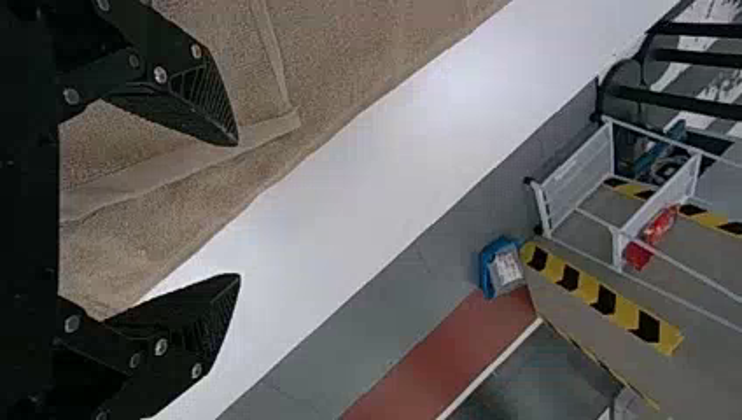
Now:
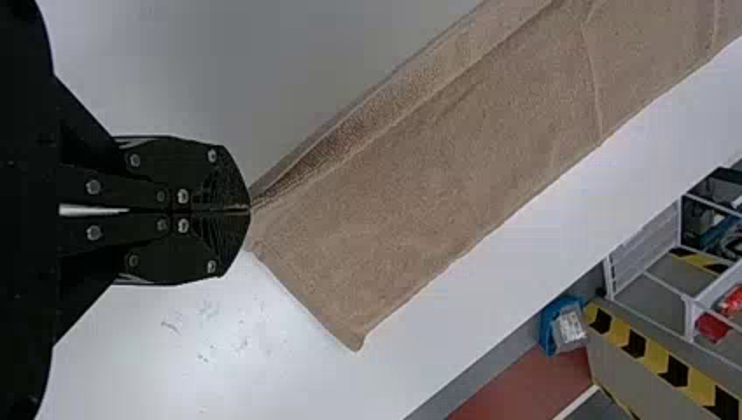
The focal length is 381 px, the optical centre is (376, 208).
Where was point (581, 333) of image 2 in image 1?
[518, 273]
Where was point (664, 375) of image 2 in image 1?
[595, 305]
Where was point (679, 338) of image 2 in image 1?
[609, 268]
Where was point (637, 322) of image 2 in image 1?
[572, 257]
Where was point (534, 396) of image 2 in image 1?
[479, 337]
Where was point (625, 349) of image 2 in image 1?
[560, 283]
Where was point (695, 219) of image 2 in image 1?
[629, 148]
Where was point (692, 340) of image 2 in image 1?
[620, 269]
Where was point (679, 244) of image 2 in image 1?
[613, 174]
